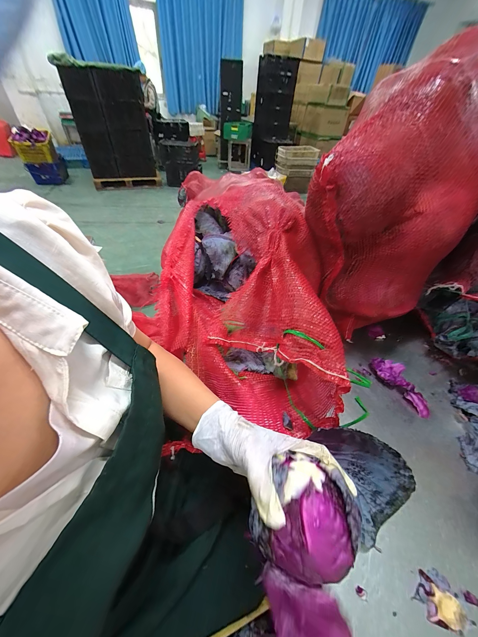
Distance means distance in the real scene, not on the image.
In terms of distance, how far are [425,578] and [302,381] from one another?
0.896ft

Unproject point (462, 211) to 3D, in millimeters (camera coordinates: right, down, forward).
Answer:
(323, -155, 326)

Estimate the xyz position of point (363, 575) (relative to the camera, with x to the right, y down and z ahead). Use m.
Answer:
(0.149, 0.310, 0.273)

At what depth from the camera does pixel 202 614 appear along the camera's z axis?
0.335 meters

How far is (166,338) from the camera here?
0.448 m

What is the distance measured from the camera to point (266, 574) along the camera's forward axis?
0.221 meters

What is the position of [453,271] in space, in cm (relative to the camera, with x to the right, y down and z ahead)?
(45.2, -9.8, 47.5)

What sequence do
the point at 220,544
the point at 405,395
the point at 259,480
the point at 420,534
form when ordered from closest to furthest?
1. the point at 259,480
2. the point at 420,534
3. the point at 220,544
4. the point at 405,395

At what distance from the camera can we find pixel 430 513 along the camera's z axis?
32.3cm

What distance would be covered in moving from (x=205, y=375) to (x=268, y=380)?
4.58 inches

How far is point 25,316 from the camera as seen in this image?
0.154 m

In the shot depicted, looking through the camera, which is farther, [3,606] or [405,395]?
[405,395]

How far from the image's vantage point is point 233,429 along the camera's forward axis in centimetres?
27.8

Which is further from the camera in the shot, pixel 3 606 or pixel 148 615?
pixel 148 615

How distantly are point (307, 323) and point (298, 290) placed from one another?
0.056 meters

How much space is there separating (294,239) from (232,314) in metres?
0.193

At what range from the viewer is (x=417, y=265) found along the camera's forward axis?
0.370 m

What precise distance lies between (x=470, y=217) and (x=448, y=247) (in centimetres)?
4.6

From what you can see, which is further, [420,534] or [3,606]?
[420,534]

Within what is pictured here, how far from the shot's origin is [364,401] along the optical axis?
437mm

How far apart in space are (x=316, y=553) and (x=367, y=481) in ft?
0.597

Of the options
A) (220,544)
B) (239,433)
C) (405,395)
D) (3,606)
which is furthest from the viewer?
(405,395)

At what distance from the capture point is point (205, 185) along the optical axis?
151.4cm
